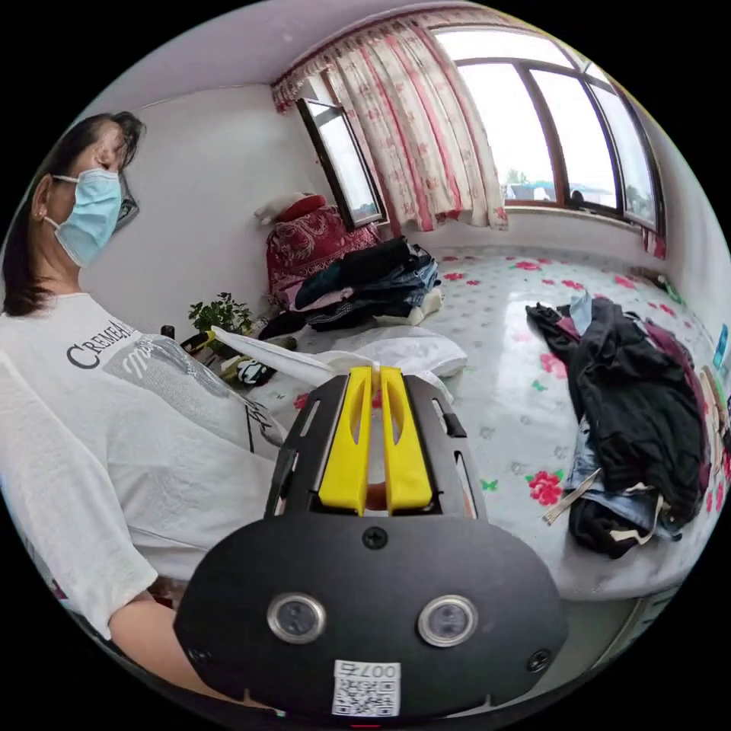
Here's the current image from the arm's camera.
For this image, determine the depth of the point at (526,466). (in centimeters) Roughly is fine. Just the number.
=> 41
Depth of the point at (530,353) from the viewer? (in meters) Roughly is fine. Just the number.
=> 0.67
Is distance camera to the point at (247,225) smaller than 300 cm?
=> Yes
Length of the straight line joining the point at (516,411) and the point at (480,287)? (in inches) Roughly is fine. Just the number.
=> 38
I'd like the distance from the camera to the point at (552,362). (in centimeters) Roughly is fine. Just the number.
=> 60
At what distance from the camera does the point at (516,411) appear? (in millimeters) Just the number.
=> 529
